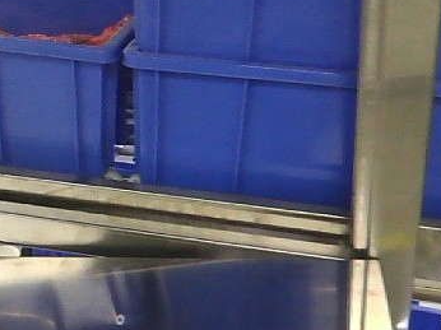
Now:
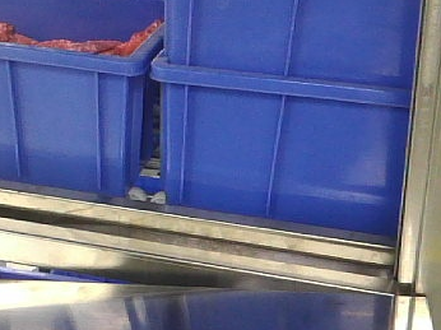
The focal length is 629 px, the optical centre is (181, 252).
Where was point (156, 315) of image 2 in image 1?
[134, 284]
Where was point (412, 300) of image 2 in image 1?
[366, 263]
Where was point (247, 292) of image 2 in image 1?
[218, 261]
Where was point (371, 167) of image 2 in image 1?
[328, 145]
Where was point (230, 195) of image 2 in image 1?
[200, 174]
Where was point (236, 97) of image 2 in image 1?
[203, 82]
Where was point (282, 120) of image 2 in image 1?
[246, 102]
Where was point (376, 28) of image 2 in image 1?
[328, 16]
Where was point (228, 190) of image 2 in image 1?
[198, 169]
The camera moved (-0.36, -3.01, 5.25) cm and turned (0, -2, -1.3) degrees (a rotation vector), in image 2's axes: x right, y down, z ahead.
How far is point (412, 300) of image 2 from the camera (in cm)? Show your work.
In image 1: (366, 263)
Lens distortion: small
With the camera's turn undone = (366, 263) rotated by (0, 2, 1.3) degrees = (390, 268)
Parallax in y = 268 - 300 = -32 px
Pixels from centre = 268 - 252 = 16 px
Depth = (focal length * move down - pixels from centre * move ahead) / parallax = (629 * (-3.01) - 16 * 5.25) / (-32) = (-1893.29 - 84) / (-32) = -1977.29 / (-32) = 61.8 cm
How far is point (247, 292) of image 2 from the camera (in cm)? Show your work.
In image 1: (218, 261)
Lens distortion: small
With the camera's turn undone = (218, 261) rotated by (0, 2, 1.3) degrees = (240, 262)
Parallax in y = 262 - 292 = -30 px
Pixels from centre = 262 - 252 = 10 px
Depth = (focal length * move down - pixels from centre * move ahead) / parallax = (629 * (-3.01) - 10 * 5.25) / (-30) = (-1893.29 - 52.5) / (-30) = -1945.79 / (-30) = 64.9 cm
